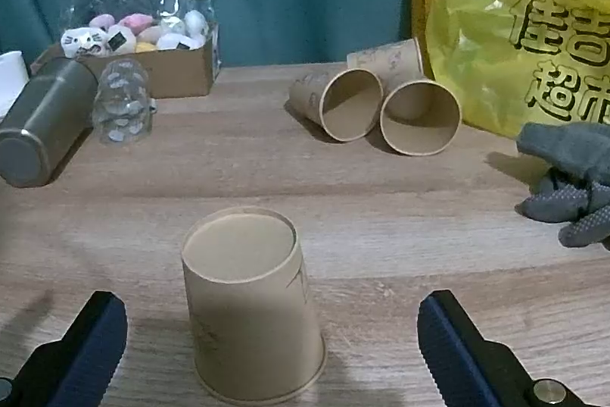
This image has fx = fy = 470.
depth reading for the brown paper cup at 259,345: 0.197 metres.
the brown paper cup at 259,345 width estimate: 0.054 metres.
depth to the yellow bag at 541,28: 0.390 metres.
